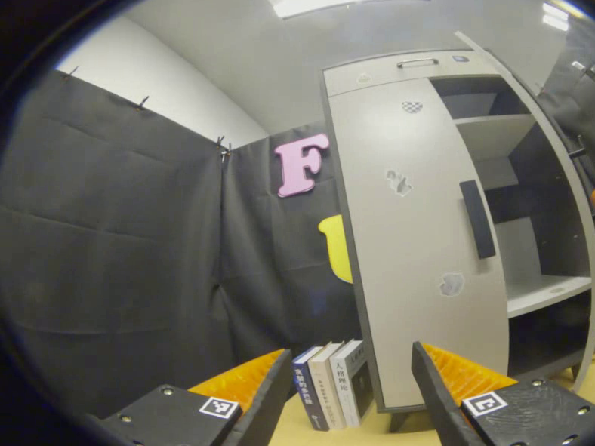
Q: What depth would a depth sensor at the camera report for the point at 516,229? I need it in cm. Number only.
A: 51.5
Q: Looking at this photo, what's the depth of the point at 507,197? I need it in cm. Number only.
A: 54.3
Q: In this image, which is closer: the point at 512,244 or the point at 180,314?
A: point at 512,244
